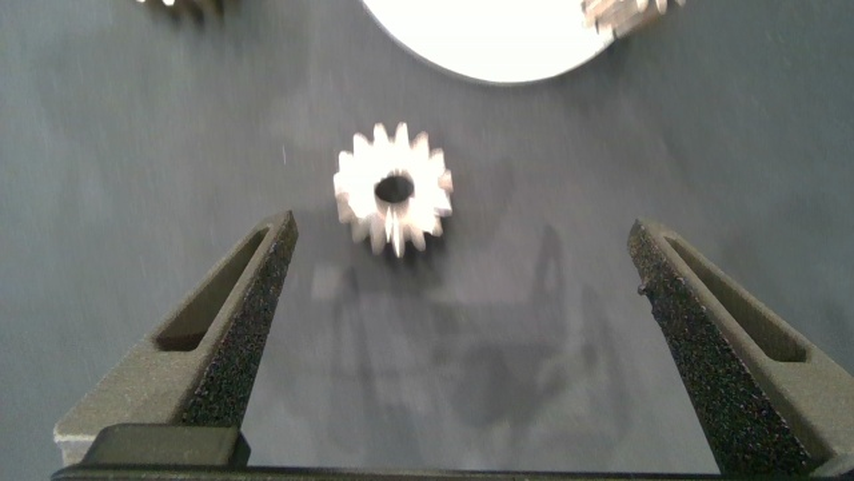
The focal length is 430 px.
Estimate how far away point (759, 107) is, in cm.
20.6
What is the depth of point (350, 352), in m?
0.18
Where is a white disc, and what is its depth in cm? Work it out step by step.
Position in the image: (499, 40)
Edge pixels: (398, 41), (611, 41)
Apparent size = 611 − 398 = 213 px
Actual size ≈ 9.1 cm
Distance from the camera = focal length × actual size ÷ apparent size = 430 × 9.1 ÷ 213 = 18.4 cm
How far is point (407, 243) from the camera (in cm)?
18.2
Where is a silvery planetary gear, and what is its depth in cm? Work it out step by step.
Position in the image: (387, 169)
Edge pixels: (335, 189), (451, 189)
Apparent size = 451 − 335 = 116 px
Actual size ≈ 4.3 cm
Distance from the camera = focal length × actual size ÷ apparent size = 430 × 4.3 ÷ 116 = 15.9 cm
